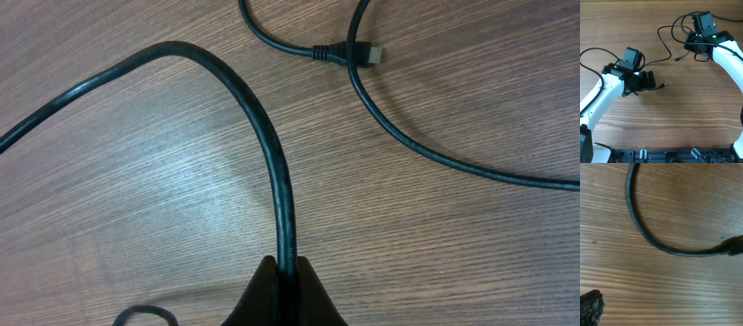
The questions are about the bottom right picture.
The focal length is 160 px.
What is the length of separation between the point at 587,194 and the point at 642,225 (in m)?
0.050

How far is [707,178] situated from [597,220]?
10.4cm

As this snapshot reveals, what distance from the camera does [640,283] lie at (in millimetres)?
169

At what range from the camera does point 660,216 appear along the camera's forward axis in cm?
14.8

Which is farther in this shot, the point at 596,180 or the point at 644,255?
the point at 644,255

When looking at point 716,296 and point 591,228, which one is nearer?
point 591,228

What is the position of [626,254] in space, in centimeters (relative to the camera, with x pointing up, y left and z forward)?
(-0.9, 3.3, 15.6)

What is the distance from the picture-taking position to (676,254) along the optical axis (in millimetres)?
164

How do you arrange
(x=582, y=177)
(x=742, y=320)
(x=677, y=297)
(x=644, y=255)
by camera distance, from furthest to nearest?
1. (x=742, y=320)
2. (x=677, y=297)
3. (x=644, y=255)
4. (x=582, y=177)

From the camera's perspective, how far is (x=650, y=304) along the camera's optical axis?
180 mm

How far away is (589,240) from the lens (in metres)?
0.146

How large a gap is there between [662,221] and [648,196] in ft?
0.083

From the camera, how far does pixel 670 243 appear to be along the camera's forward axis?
0.520 feet

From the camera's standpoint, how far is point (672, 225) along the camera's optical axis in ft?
0.500

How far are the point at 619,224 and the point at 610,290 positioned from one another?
6.9cm

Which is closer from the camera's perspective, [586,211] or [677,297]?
[586,211]

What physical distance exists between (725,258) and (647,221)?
0.319ft

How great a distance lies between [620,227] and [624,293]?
71 mm

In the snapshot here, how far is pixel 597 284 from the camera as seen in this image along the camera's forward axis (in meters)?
0.162

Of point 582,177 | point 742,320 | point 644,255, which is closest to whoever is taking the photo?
point 582,177

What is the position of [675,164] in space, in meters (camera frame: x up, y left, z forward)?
(0.068, -0.012, 0.134)

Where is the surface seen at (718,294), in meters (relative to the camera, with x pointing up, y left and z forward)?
(-0.062, -0.071, 0.192)

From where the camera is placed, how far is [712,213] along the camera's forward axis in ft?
0.505
